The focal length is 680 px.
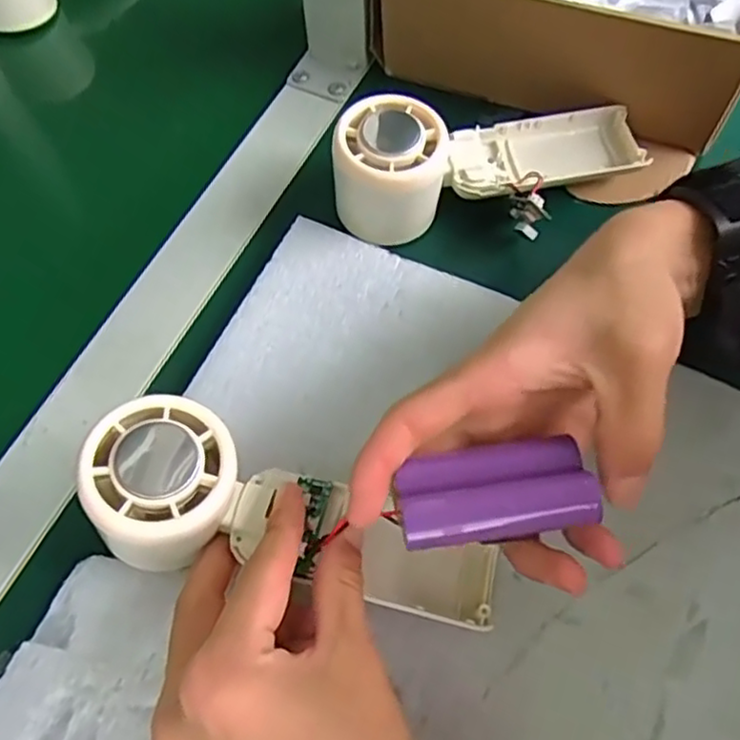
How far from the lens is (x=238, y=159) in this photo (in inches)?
15.41

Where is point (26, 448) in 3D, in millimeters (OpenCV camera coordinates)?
(-162, 37, 319)

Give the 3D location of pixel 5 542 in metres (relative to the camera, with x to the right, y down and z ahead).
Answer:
(-0.163, 0.077, 0.302)

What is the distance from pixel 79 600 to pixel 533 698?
0.187 meters

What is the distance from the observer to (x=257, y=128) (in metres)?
0.403

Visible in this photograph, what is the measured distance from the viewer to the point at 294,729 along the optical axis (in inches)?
7.55

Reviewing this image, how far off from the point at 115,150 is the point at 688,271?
2.517 ft

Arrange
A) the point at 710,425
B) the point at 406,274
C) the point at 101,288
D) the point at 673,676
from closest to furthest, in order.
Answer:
1. the point at 673,676
2. the point at 710,425
3. the point at 406,274
4. the point at 101,288

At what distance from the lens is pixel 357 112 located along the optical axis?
1.088 feet

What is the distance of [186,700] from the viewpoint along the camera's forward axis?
0.198 metres

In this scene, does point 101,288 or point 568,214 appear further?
point 101,288

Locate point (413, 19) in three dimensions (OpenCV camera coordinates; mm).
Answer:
(24, -194, 375)

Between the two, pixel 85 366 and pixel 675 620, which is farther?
pixel 85 366

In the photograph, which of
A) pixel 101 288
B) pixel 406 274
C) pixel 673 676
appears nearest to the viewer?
pixel 673 676

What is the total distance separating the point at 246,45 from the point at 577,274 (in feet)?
2.244

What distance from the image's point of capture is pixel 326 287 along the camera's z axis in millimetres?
342

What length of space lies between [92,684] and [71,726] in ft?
0.052

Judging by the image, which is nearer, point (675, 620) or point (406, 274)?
point (675, 620)

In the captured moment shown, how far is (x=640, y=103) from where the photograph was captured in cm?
36.7

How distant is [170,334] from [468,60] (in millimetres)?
226

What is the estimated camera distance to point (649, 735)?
25.5cm

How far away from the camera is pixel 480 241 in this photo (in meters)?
0.363

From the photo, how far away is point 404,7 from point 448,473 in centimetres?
26.9
